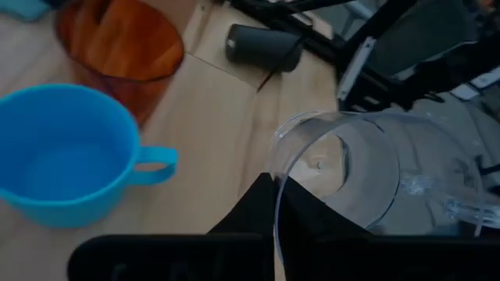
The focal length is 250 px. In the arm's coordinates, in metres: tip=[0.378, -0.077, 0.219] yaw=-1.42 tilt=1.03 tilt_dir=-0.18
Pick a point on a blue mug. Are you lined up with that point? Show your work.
Blue mug: at (72, 151)
Going straight down, the gripper lands at: (172, 257)
Gap right in the picture: about -0.109 m
Gap up in the picture: about 0.074 m
Picture right, in the arm's axes = (cos(yaw), sin(yaw)) = (cos(-1.42), sin(-1.42)) = (0.150, -0.989)
Picture up, in the arm's axes = (-sin(yaw), cos(yaw)) = (0.989, 0.150)
Move = gap right * picture right + gap up * picture up = -0.109 * (0.150, -0.989) + 0.074 * (0.989, 0.150) = (0.057, 0.119) m
Target = tip + move = (0.378, -0.077) + (0.057, 0.119) = (0.435, 0.042) m
Length of the move = sqrt(0.057^2 + 0.119^2) = 0.132 m
Lined up (within 0.02 m)? 0.132 >= 0.02, so no
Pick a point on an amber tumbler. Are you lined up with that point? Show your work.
Amber tumbler: at (120, 40)
Going straight down, the gripper lands at: (172, 257)
Gap right in the picture: about -0.100 m
Gap up in the picture: about 0.168 m
Picture right, in the arm's axes = (cos(yaw), sin(yaw)) = (cos(-1.42), sin(-1.42)) = (0.150, -0.989)
Picture up, in the arm's axes = (-sin(yaw), cos(yaw)) = (0.989, 0.150)
Move = gap right * picture right + gap up * picture up = -0.100 * (0.150, -0.989) + 0.168 * (0.989, 0.150) = (0.151, 0.124) m
Target = tip + move = (0.378, -0.077) + (0.151, 0.124) = (0.529, 0.047) m
Length of the move = sqrt(0.151^2 + 0.124^2) = 0.195 m
Lined up (within 0.02 m)? 0.195 >= 0.02, so no
